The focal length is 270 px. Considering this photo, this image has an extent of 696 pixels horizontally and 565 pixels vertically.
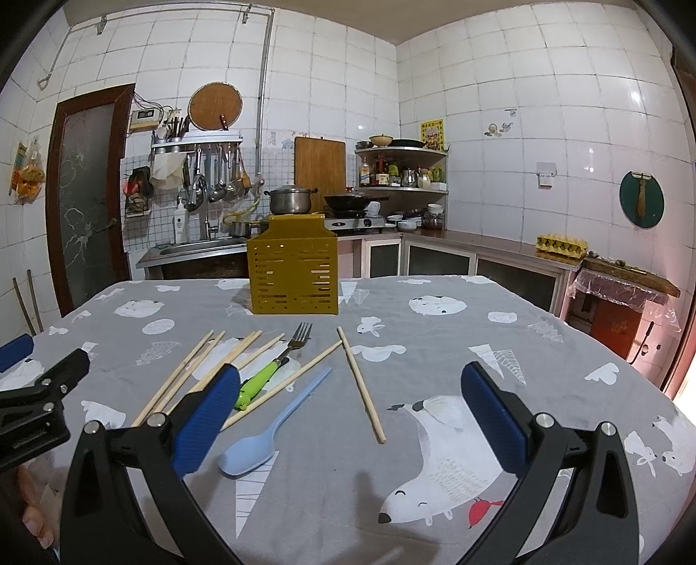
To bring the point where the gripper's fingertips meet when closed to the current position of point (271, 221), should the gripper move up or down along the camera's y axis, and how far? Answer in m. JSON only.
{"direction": "up", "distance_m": 0.157}

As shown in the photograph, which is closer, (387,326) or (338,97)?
(387,326)

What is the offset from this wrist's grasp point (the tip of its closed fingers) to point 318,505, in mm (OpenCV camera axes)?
(-22, 113, 6)

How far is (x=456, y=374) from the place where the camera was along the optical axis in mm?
281

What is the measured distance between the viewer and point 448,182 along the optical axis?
6.415 ft

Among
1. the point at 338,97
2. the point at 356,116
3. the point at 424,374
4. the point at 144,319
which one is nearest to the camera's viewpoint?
the point at 424,374

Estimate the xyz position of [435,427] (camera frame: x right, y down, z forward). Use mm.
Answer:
(77, 126, 206)

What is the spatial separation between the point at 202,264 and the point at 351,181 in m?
1.39

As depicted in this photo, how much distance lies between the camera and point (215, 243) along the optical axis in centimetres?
132.2

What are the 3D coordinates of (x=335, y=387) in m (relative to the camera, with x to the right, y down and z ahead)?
(-0.015, 0.108, 0.268)

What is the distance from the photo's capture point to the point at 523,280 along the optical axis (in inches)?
44.47

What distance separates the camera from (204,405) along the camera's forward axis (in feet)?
0.24

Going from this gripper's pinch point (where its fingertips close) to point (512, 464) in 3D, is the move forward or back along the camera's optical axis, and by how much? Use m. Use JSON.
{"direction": "back", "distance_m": 0.073}

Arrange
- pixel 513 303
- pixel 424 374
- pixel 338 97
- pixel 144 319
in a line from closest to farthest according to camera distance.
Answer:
pixel 424 374 < pixel 144 319 < pixel 513 303 < pixel 338 97

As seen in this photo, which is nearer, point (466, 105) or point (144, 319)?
point (144, 319)

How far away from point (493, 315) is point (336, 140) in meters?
1.92

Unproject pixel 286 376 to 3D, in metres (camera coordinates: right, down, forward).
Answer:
(-0.070, 0.102, 0.283)

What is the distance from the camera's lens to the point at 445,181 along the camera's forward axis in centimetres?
196.4

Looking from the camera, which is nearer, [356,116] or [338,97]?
[338,97]

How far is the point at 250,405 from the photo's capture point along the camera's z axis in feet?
0.74

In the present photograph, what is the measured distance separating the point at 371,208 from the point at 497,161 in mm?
1031

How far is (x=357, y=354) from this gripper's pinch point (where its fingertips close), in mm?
208

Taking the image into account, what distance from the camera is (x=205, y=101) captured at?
1243mm

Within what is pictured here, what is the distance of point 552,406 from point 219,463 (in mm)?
318

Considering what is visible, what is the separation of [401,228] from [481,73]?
1477mm

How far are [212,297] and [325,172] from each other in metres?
1.65

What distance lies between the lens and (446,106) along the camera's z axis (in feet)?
5.76
